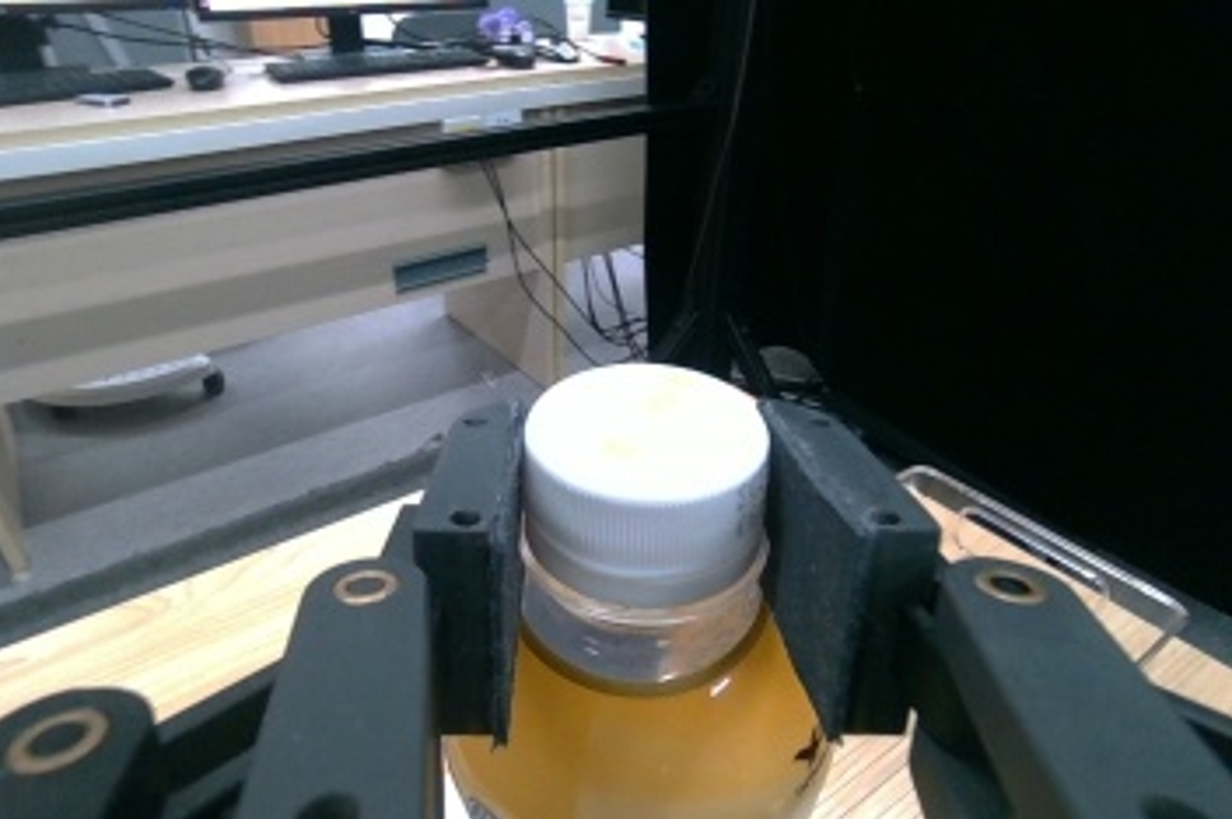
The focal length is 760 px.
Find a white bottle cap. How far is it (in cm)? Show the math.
Pixel: (659, 470)
Endpoints: (526, 486), (764, 486)
Span in pixels = 764 - 526 = 238 px
Actual span ~ 2.5 cm
Depth = focal length * actual span / span in pixels = 760 * 2.5 / 238 = 8.0 cm
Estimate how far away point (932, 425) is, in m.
1.497
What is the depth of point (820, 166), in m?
1.507
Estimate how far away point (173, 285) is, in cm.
131.7
